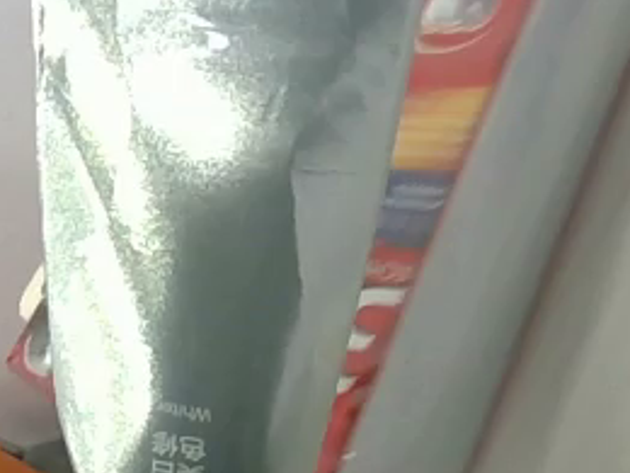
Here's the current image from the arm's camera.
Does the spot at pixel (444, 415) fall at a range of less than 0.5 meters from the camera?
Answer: yes
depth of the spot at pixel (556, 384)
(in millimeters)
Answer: 222 millimeters
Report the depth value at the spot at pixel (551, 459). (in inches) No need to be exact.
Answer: 8 inches
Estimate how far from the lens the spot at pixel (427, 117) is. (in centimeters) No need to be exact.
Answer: 24 centimeters
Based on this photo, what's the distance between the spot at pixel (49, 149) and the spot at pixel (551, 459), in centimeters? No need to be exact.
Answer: 15 centimeters
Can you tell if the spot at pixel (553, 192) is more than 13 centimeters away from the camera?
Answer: yes
